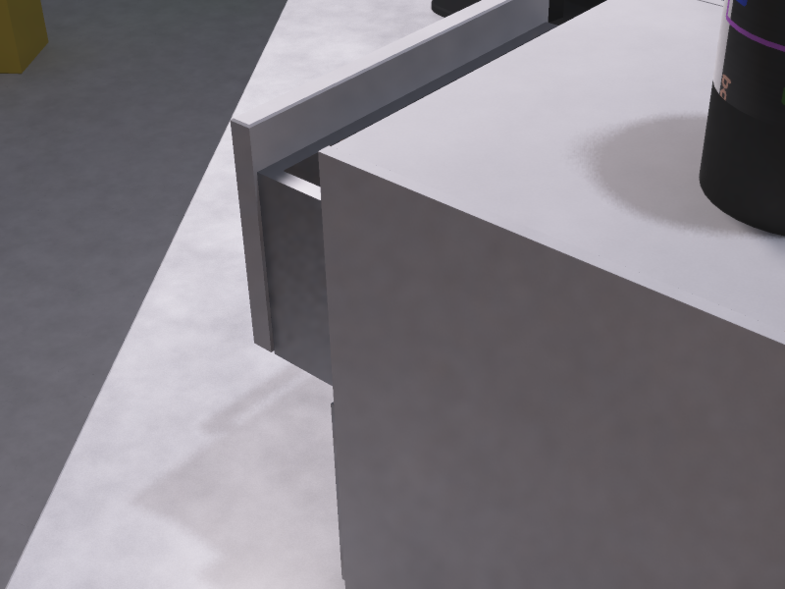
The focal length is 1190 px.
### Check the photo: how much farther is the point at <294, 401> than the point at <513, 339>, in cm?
32.1 centimeters

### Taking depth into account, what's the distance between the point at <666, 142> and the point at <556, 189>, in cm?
5.9 centimeters

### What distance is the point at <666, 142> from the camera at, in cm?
47.0 centimeters

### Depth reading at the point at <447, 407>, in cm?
48.7 centimeters

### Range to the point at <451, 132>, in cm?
48.2 centimeters

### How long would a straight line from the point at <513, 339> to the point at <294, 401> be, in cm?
34.3 centimeters

